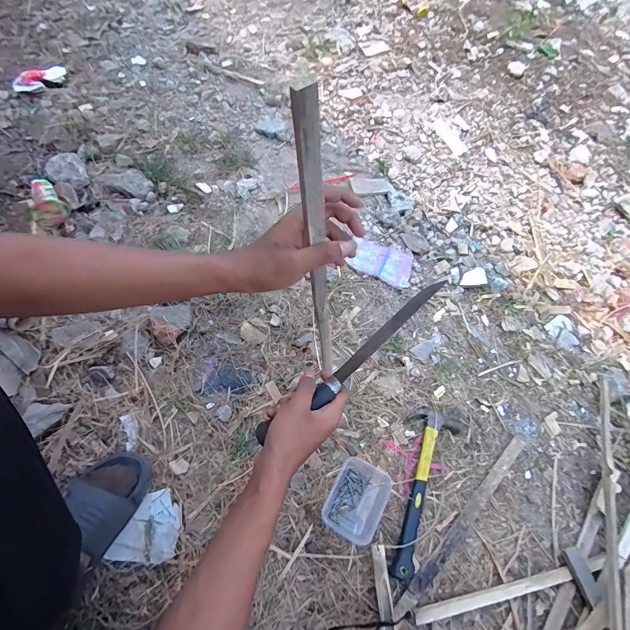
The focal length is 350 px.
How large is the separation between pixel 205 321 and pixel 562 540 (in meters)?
0.731

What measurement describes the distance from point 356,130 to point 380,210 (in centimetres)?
28.8

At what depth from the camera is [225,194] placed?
2.804 feet

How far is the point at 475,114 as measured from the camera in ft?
3.436

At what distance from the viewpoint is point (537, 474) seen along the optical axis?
622 millimetres

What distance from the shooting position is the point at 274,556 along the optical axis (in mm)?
527

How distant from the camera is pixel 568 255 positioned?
85.6 centimetres

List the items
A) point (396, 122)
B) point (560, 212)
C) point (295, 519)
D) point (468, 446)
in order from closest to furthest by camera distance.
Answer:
point (295, 519) < point (468, 446) < point (560, 212) < point (396, 122)

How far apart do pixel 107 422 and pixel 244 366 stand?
0.249m

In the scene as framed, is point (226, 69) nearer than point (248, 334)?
No

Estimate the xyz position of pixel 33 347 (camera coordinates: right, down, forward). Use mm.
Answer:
(-532, 62, 657)

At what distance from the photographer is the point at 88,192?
82.7 cm

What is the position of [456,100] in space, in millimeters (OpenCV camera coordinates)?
(435, -657, 1066)

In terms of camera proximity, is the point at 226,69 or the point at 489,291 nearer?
the point at 489,291

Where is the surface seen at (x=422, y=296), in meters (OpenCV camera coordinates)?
(0.138, -0.023, 0.448)

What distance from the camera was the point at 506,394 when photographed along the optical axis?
689mm

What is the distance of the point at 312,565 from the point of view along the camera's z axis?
52.4 centimetres

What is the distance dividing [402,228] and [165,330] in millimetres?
595

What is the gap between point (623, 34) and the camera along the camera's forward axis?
1.243 metres

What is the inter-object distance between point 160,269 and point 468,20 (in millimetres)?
1532

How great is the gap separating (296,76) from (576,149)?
85.7 centimetres

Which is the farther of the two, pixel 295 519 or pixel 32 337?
pixel 32 337

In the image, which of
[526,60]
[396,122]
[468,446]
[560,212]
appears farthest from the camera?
[526,60]
